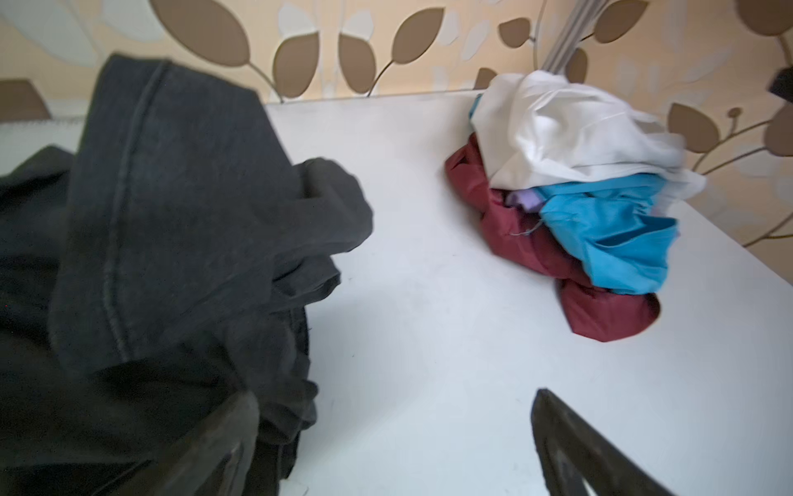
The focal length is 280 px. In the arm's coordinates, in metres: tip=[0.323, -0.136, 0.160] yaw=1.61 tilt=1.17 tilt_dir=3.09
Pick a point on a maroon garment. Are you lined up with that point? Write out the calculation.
Maroon garment: at (604, 315)
Going straight down, the gripper lands at: (353, 454)
Offset right in the picture ≈ 0.261 m
Offset up in the picture ≈ 0.115 m
Picture right, in the arm's axes = (cos(yaw), sin(yaw)) = (cos(1.61), sin(1.61)) = (-0.039, 0.999)
Picture up, in the arm's axes = (-sin(yaw), cos(yaw)) = (-0.999, -0.039)
Move = offset right * picture right + offset up * picture up = 0.261 * (-0.039, 0.999) + 0.115 * (-0.999, -0.039) = (-0.125, 0.256) m
New position = tip + move = (0.323, -0.136) + (-0.125, 0.256) = (0.198, 0.120) m
Length of the move = sqrt((-0.125)^2 + 0.256^2) = 0.285 m
Lined up (within 0.02 m)? 0.285 >= 0.02, so no
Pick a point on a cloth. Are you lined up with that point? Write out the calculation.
Cloth: at (557, 131)
Going straight down, the gripper lands at: (353, 454)
Offset right in the picture ≈ 0.190 m
Offset up in the picture ≈ 0.262 m
Picture right, in the arm's axes = (cos(yaw), sin(yaw)) = (cos(1.61), sin(1.61)) = (-0.039, 0.999)
Picture up, in the arm's axes = (-sin(yaw), cos(yaw)) = (-0.999, -0.039)
Move = offset right * picture right + offset up * picture up = 0.190 * (-0.039, 0.999) + 0.262 * (-0.999, -0.039) = (-0.269, 0.180) m
New position = tip + move = (0.323, -0.136) + (-0.269, 0.180) = (0.054, 0.044) m
Length of the move = sqrt((-0.269)^2 + 0.180^2) = 0.324 m
Lined up (within 0.02 m)? 0.324 >= 0.02, so no
